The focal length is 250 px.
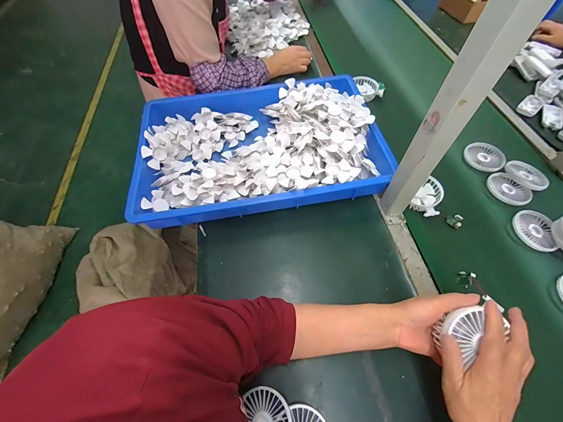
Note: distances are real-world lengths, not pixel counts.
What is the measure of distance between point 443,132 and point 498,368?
0.986ft

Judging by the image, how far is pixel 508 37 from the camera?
0.26 meters

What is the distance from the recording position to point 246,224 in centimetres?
54.9

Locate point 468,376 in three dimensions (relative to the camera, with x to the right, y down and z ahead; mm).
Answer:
(223, 197, 299)

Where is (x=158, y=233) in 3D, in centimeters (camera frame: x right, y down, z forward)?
(-53.3, 9.9, 108.7)

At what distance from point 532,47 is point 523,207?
73.7cm

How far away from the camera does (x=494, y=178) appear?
58.3cm

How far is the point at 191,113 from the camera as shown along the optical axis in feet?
2.26

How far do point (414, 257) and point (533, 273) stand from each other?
226 mm

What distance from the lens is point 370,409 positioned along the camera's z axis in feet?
1.25

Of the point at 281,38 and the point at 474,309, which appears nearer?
the point at 474,309

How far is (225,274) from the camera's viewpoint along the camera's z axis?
19.82 inches

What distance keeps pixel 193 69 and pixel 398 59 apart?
71.2 centimetres

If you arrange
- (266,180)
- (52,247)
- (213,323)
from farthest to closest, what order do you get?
(52,247), (266,180), (213,323)

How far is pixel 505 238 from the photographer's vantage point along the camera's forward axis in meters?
0.52

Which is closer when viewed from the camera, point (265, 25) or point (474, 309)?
point (474, 309)

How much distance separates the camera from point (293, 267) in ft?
1.70

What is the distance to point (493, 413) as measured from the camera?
0.28m

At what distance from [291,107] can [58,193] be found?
1554 mm

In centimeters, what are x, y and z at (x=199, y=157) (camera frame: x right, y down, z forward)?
(-20.4, -13.2, 62.2)

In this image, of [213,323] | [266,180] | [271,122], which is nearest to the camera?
[213,323]

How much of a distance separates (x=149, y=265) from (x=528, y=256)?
1145 millimetres

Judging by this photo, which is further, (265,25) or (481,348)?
(265,25)
